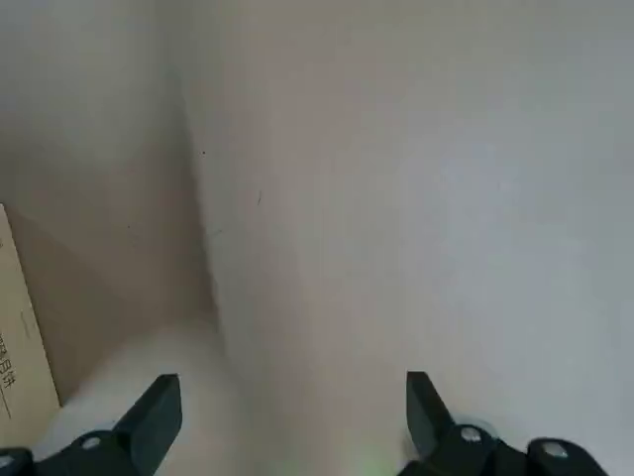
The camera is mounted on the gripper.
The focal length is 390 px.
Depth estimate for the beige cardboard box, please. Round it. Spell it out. fifty-six centimetres
